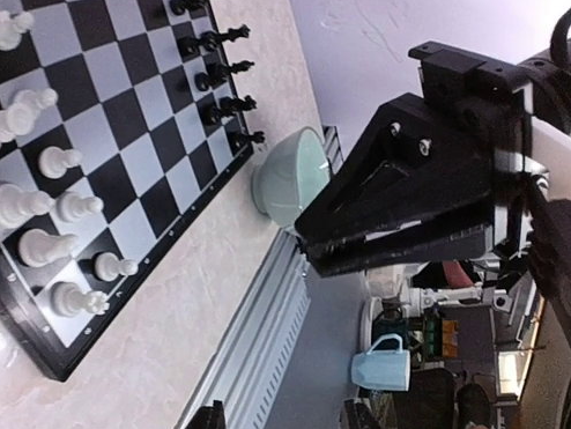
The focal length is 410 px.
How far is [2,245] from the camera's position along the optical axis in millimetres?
151

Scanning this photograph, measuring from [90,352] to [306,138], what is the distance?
30.2cm

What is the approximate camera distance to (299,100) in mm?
597

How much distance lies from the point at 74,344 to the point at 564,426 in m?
4.802

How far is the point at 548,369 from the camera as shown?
3.520m

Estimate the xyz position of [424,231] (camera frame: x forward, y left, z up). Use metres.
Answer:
(0.158, -0.056, -0.007)

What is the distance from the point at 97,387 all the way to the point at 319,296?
0.425m

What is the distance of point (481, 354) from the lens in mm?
3675

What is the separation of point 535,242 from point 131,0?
0.874ft

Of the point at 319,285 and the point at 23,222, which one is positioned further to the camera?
the point at 319,285

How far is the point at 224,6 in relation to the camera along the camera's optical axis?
39.0 centimetres

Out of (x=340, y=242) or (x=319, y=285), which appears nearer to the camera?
(x=340, y=242)

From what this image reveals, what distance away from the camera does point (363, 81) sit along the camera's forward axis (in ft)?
2.325

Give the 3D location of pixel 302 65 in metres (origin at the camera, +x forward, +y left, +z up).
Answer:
(0.616, -0.027, 0.235)

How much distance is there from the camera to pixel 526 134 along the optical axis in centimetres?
14.0

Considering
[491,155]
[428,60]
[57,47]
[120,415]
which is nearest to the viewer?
[491,155]

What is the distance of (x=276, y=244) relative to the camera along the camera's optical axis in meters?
0.478

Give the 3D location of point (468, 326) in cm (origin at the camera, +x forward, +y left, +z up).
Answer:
(363.0, -179.5, -109.0)

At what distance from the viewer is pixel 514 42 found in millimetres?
580

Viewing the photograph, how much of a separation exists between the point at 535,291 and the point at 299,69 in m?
0.635

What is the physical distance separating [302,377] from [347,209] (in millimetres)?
419

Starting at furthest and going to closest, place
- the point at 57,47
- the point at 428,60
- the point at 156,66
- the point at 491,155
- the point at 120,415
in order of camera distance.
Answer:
the point at 156,66 > the point at 120,415 > the point at 57,47 > the point at 428,60 > the point at 491,155

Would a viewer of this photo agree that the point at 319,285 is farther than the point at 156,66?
Yes
